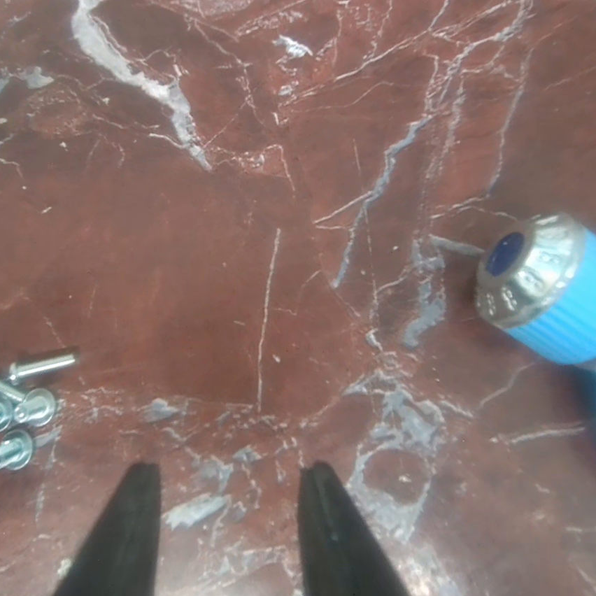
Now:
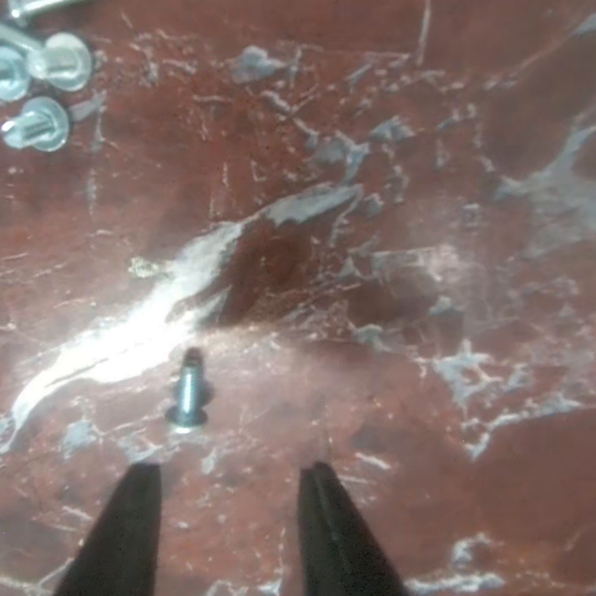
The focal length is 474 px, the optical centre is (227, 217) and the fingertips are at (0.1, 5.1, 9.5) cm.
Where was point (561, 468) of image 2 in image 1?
out of view
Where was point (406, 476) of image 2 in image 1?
out of view
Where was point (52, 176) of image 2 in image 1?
[13, 487]
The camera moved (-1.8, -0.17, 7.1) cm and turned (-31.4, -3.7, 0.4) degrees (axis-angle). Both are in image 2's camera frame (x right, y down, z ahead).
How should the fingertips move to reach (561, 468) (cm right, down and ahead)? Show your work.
Match in image 1: out of view, so can't triangulate
Estimated depth ≈ 12.6 cm
Right of the camera ≈ 8.9 cm
Down from the camera ≈ 6.3 cm
From the fingertips = (right, down, depth) − fingertips = (8.9, 6.3, 12.6) − (0.1, 5.1, 9.5) = (8.8, 1.2, 3.1) cm
Between the fingers? no
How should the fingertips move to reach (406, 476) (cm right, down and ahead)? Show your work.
Match in image 1: out of view, so can't triangulate
Estimated depth ≈ 13.2 cm
Right of the camera ≈ 5.0 cm
Down from the camera ≈ 6.7 cm
From the fingertips = (right, down, depth) − fingertips = (5.0, 6.7, 13.2) − (0.1, 5.1, 9.5) = (4.9, 1.6, 3.7) cm
Between the fingers? no
